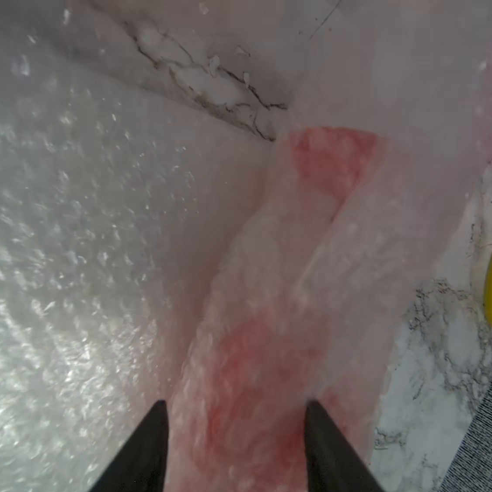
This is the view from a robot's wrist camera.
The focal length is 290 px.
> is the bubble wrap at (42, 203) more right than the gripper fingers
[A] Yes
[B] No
B
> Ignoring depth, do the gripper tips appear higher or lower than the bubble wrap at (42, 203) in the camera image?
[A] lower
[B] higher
A
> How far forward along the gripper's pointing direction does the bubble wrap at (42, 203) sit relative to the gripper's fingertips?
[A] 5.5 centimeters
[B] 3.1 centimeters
A
